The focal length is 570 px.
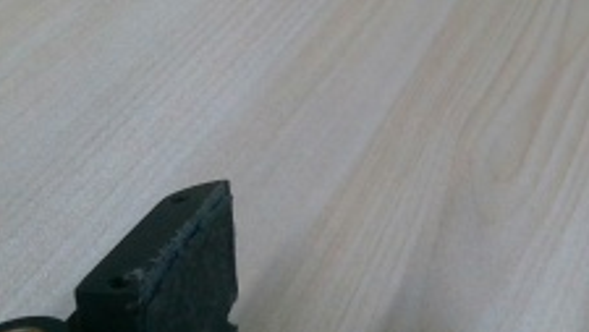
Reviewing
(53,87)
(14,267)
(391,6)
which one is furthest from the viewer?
(391,6)

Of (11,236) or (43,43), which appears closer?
(11,236)

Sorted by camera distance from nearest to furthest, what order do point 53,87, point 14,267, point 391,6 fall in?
point 14,267, point 53,87, point 391,6

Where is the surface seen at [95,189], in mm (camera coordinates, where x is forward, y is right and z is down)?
(131, -42, 5)

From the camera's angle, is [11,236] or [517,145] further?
[517,145]

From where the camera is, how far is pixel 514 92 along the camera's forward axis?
0.166 metres

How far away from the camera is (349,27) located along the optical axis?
0.548 feet

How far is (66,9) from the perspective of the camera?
0.153 meters

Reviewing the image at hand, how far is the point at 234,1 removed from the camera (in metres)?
0.164

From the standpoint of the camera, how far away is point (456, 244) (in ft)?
0.452

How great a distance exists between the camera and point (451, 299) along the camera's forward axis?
130 millimetres

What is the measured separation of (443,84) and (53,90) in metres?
0.101

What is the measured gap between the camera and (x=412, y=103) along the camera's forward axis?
0.157 meters

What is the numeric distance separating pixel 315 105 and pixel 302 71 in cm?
1.1

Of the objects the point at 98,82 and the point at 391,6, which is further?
the point at 391,6

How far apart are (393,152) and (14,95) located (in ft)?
0.296

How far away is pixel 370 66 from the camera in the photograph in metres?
0.161

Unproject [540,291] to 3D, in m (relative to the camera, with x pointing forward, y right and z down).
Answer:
(0.135, 0.062, 0.032)

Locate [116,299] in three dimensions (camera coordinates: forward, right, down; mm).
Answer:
(68, -20, 15)

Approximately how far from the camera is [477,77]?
0.166m

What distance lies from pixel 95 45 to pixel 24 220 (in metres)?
0.048

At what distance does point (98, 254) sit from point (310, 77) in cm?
6.9

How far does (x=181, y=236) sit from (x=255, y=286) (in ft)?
0.160
